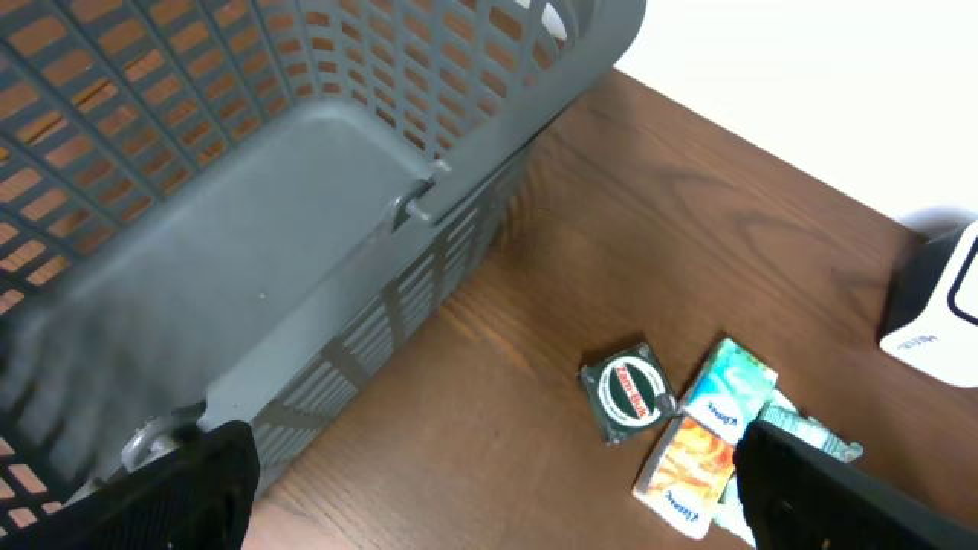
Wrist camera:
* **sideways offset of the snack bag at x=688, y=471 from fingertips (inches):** 6 right
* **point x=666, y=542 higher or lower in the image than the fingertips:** lower
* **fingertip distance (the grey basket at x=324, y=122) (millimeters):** 443
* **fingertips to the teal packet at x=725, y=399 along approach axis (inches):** 10
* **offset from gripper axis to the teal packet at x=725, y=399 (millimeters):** 187 right, 192 down
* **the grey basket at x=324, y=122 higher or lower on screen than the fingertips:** higher
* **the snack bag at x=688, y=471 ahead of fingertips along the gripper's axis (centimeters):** 20
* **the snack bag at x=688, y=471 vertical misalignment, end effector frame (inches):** 9 down
